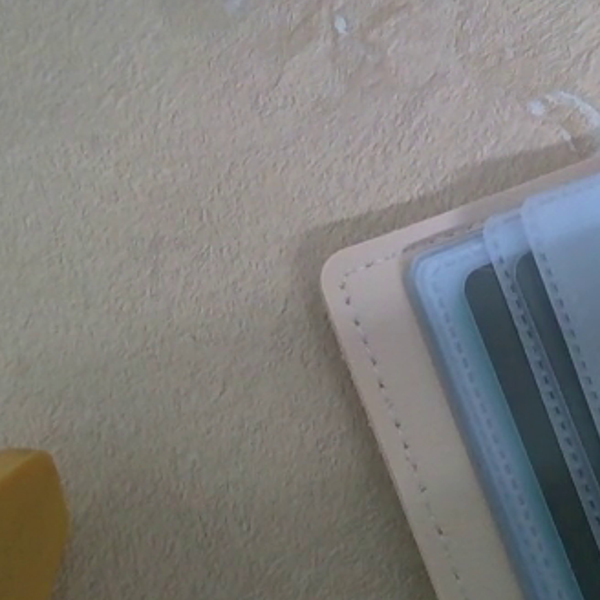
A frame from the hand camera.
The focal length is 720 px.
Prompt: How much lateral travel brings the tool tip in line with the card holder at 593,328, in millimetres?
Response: Roughly 25 millimetres to the right for the card holder at 593,328.

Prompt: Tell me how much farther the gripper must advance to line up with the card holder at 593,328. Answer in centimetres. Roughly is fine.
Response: Roughly 1 centimetre ahead of the tips.

